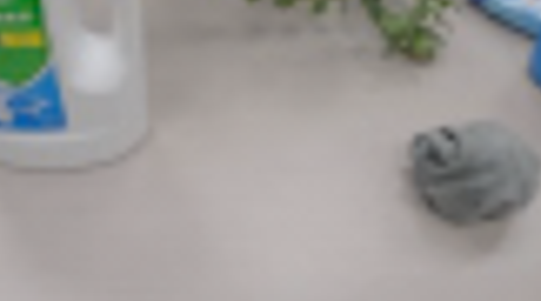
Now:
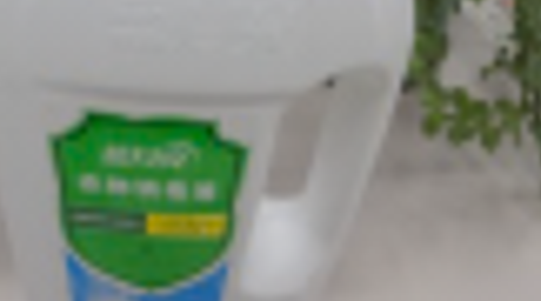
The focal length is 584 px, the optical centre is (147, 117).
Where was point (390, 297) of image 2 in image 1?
[222, 118]
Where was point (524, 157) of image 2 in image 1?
[371, 26]
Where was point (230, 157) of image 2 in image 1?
out of view
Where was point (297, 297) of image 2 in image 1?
[114, 95]
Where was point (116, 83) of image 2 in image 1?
out of view
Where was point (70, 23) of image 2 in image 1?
out of view
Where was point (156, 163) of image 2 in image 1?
out of view
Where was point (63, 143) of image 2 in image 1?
out of view
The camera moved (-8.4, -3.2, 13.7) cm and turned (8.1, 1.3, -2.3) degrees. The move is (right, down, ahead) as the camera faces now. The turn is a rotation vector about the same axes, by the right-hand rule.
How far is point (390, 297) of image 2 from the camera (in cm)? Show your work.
Same point in image 1: (222, 118)
Lens distortion: too large to triangulate
Estimated depth ~ 27.5 cm
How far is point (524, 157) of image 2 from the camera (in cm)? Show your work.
Same point in image 1: (371, 26)
Lens distortion: too large to triangulate
Estimated depth ~ 35.7 cm
